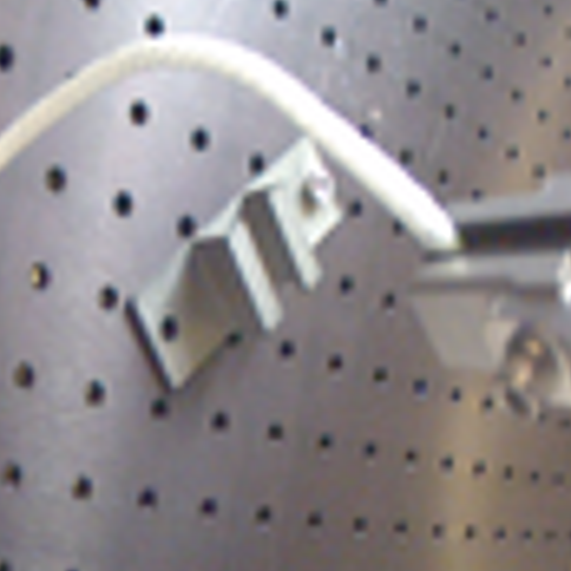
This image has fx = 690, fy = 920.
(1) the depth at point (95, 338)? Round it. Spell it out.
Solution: twenty-two centimetres
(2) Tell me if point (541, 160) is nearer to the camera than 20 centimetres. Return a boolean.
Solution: false
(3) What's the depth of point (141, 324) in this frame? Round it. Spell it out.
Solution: twenty-three centimetres
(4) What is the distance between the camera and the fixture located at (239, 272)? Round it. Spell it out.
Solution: twenty-two centimetres
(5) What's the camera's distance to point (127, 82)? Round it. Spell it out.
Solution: twenty-three centimetres
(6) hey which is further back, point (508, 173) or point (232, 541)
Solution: point (508, 173)
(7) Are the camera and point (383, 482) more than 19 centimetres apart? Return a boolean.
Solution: true
